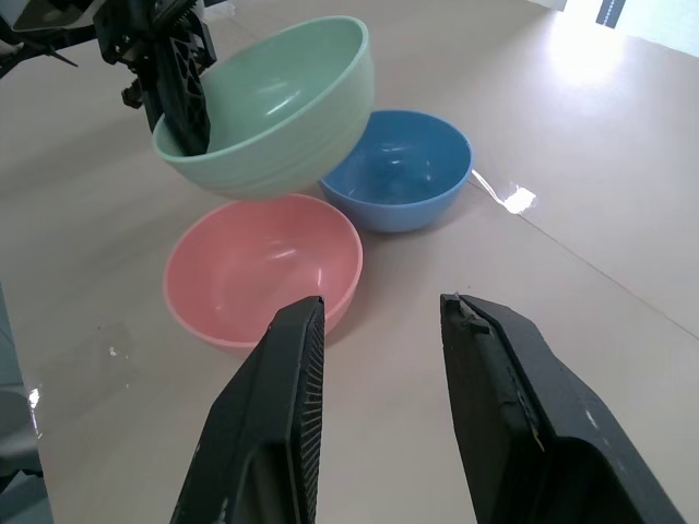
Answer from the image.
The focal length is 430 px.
From the viewpoint of this photo, the bright blue bowl @ (x=399, y=170) is 396 millimetres away.
The distance between the lens and pixel (x=251, y=58) is 270 millimetres.
Along the camera's viewing axis, pixel (x=470, y=250) is 352 millimetres out.
As for pixel (x=54, y=321) and pixel (x=588, y=137), the farther away is pixel (x=588, y=137).
Straight-line distance, pixel (x=588, y=137) to the bright blue bowl @ (x=399, y=170): 216 millimetres.
Looking through the camera, pixel (x=308, y=437) is about 67 millimetres away.
The depth of pixel (x=646, y=298) is 317 millimetres.
